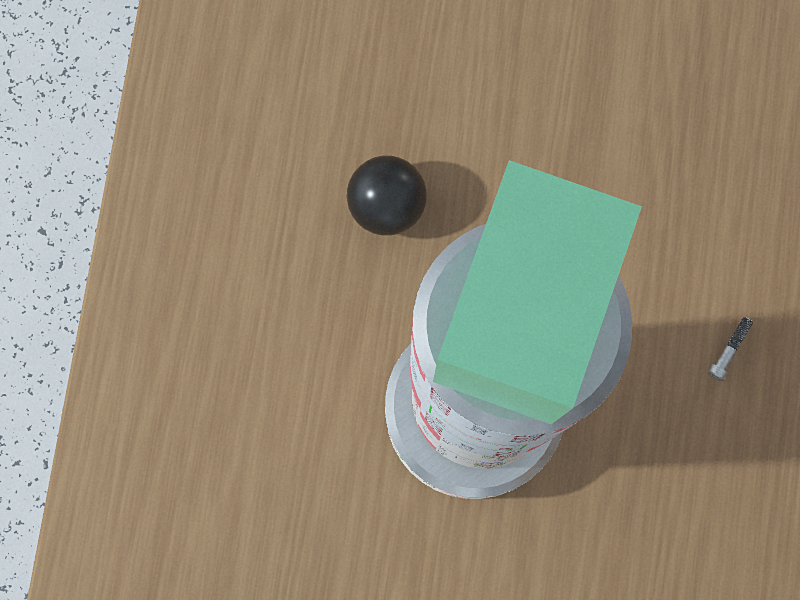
Prompt: What's the distance from my viewpoint to the bolt at [730, 350] in mm?
Response: 696

Prompt: Distance of the block at [536, 294] from camera < 200 millimetres? True or false?
Response: False

Prompt: At what distance from the camera does the ball at [386, 195] appear in mm?
Response: 677

Prompt: How far does the surface at [414, 255] lie from the point of view of this shot in mm?
Response: 712

Prompt: Distance between the block at [536, 294] and the bolt at [730, 350] please
I need it in mm.
Response: 350

